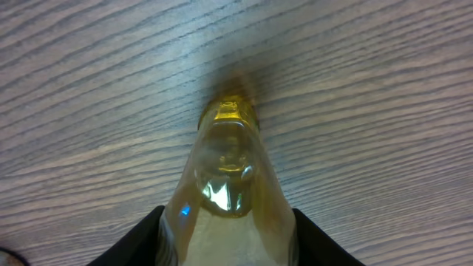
How far is the bottle seen at x=227, y=222 from the end of the gripper fingers?
1. 0.8 inches 2. 1.7 inches
-> 1. 0.8 inches
